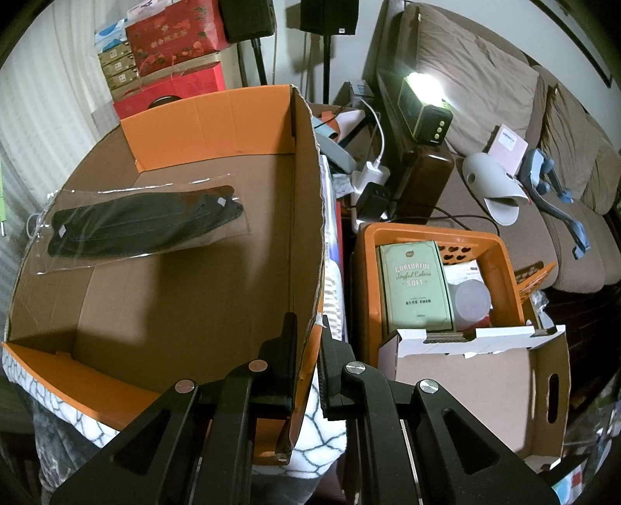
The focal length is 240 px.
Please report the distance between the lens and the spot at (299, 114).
Approximately 8.3 in.

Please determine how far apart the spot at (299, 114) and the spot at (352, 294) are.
Approximately 9.3 in.

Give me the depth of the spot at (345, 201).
Approximately 19.4 in.

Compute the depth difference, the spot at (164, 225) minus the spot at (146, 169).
Approximately -2.9 in.

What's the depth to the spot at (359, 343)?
Approximately 10.2 in.

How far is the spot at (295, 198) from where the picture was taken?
Approximately 8.6 in.

